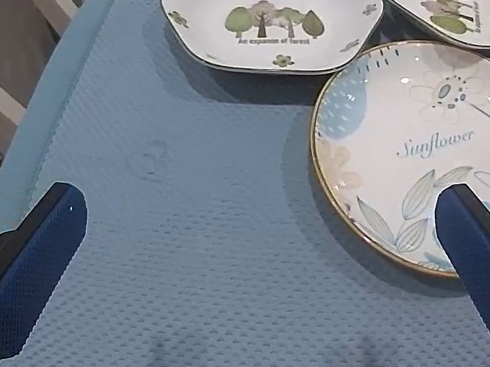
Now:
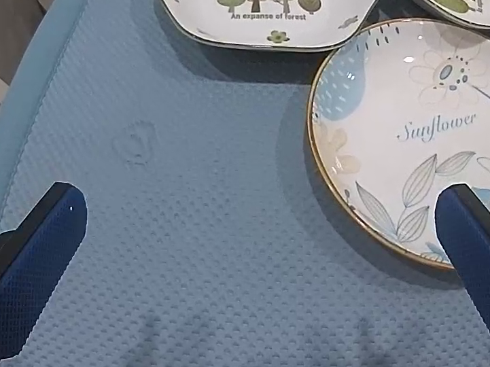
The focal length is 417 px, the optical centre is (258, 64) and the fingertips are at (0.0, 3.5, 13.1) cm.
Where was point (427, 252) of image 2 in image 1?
[426, 261]
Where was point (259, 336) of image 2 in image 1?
[266, 341]
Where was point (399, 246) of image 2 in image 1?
[398, 256]
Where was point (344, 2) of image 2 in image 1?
[346, 26]
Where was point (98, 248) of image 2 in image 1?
[114, 259]
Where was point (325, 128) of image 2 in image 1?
[328, 146]
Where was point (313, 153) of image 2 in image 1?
[316, 169]
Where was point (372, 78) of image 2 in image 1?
[373, 98]
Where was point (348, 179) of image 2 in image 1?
[349, 193]
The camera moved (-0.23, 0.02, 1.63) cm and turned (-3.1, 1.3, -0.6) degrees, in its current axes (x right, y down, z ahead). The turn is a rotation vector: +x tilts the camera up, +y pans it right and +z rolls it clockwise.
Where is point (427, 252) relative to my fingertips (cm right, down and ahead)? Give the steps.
In image 1: (426, 261)
Lens distortion: large, but it mostly cancels out here
Corrected for the turn = (426, 261) rotated by (3.1, -1.3, 0.6) degrees = (409, 234)
Disparity in x = 409 − 427 = -18 px
Pixels from centre = 409 − 258 = 151 px
Depth = (focal length × move right − pixels from centre × move ahead) / disparity = (417 × (-0.23) − 151 × 1.63) / (-18) = (-95.91 − 246.13) / (-18) = -342.04 / (-18) = 19.0 cm
Right of the camera ≈ 8.9 cm
Down from the camera ≈ 9.9 cm
Offset = (right, down, depth) − fingertips = (8.9, 9.9, 19.0) − (0.0, 3.5, 13.1) = (8.9, 6.4, 5.9) cm
Is that point where the fingertips would close? no
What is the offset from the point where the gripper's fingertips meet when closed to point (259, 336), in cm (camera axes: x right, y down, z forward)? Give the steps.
In image 1: (266, 341)
Lens distortion: too large to triangulate
Estimated depth ≈ 18.0 cm
Right of the camera ≈ 0.1 cm
Down from the camera ≈ 13.9 cm
Offset = (right, down, depth) − fingertips = (0.1, 13.9, 18.0) − (0.0, 3.5, 13.1) = (0.1, 10.4, 4.9) cm
Is that point where the fingertips would close? no
